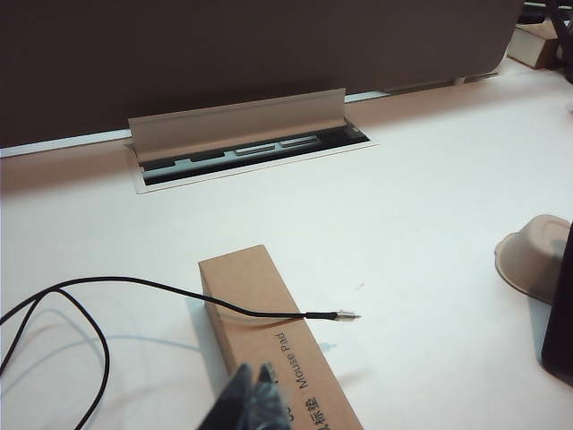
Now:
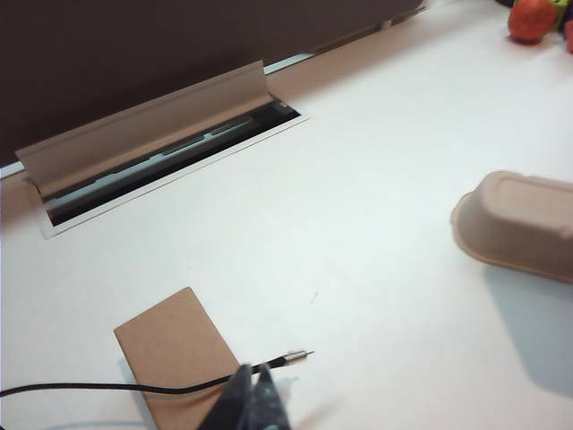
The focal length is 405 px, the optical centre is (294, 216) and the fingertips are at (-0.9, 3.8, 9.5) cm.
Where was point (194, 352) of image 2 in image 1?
[263, 291]
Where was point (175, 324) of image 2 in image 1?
[249, 268]
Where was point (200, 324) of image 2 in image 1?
[270, 272]
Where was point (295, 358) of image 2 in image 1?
[345, 316]
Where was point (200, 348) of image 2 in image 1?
[268, 288]
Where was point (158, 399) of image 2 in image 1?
[228, 318]
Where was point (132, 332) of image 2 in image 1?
[213, 267]
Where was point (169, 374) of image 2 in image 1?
[241, 301]
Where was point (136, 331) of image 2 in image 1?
[216, 267]
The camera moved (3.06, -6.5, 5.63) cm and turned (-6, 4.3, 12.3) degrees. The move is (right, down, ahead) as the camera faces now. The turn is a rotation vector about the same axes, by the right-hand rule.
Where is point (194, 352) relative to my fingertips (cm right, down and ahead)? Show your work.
Same point in image 1: (263, 291)
Lens distortion: small
Corrected for the turn = (263, 291) rotated by (6, -4.3, -12.3) degrees = (245, 257)
Parallax in y = 257 - 352 = -95 px
Pixels from centre = 257 - 216 = 41 px
Depth = (focal length * move down - pixels from centre * move ahead) / parallax = (405 * (-6.5) - 41 * 5.63) / (-95) = (-2632.5 - 230.83) / (-95) = -2863.33 / (-95) = 30.1 cm
Right of the camera = (x - centre x) * depth / focal length = (194 - 294) * 30.1 / 405 = -7.4 cm
Down from the camera = (y - centre y) * depth / focal length = (352 - 216) * 30.1 / 405 = 10.1 cm
Offset = (right, down, depth) - fingertips = (-7.4, 10.1, 30.1) - (-0.9, 3.8, 9.5) = (-6.5, 6.3, 20.6) cm
If I closed now, would that point be between the fingertips? no
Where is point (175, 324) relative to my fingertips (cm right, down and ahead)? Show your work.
Same point in image 1: (249, 268)
Lens distortion: small
Corrected for the turn = (249, 268) rotated by (6, -4.3, -12.3) degrees = (226, 238)
Parallax in y = 238 - 324 = -86 px
Pixels from centre = 238 - 216 = 22 px
Depth = (focal length * move down - pixels from centre * move ahead) / parallax = (405 * (-6.5) - 22 * 5.63) / (-86) = (-2632.5 - 123.86) / (-86) = -2756.36 / (-86) = 32.1 cm
Right of the camera = (x - centre x) * depth / focal length = (175 - 294) * 32.1 / 405 = -9.4 cm
Down from the camera = (y - centre y) * depth / focal length = (324 - 216) * 32.1 / 405 = 8.6 cm
Offset = (right, down, depth) - fingertips = (-9.4, 8.6, 32.1) - (-0.9, 3.8, 9.5) = (-8.5, 4.8, 22.6) cm
If I closed now, would that point be between the fingertips? no
